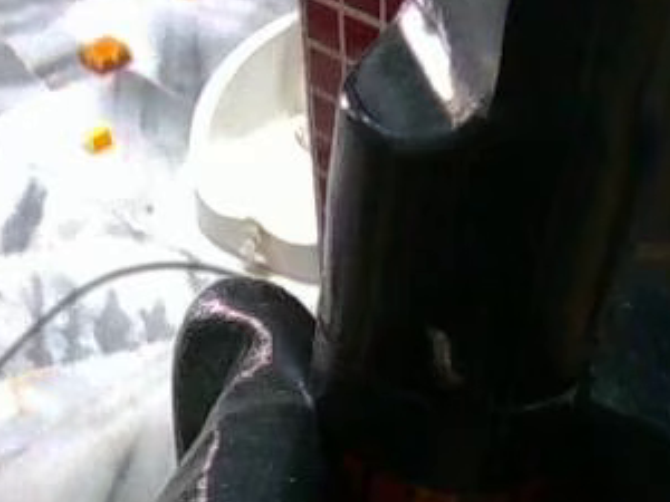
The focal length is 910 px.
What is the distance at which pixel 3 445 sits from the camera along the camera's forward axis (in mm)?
1036

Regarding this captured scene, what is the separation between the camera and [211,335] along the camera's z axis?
0.10 metres

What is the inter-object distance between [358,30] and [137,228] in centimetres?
59.9

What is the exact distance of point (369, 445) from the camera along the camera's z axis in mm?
75

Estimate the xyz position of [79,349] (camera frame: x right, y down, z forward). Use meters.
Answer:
(-0.322, 0.125, 1.141)

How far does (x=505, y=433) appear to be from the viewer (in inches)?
2.79

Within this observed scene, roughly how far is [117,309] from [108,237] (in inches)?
5.58

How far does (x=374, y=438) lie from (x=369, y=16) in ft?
2.46

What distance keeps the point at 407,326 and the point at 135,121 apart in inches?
58.11

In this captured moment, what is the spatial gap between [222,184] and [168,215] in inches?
4.88

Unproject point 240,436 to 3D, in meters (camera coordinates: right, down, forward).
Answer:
(-0.008, 0.015, 0.074)

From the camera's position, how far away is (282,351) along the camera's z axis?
3.44 inches

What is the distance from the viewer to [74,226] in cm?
131.4

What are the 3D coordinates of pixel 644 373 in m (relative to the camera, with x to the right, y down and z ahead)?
(0.028, 0.011, 0.080)

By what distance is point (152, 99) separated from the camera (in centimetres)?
153.6

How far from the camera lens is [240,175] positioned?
1.25 m

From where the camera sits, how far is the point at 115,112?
1.51 metres
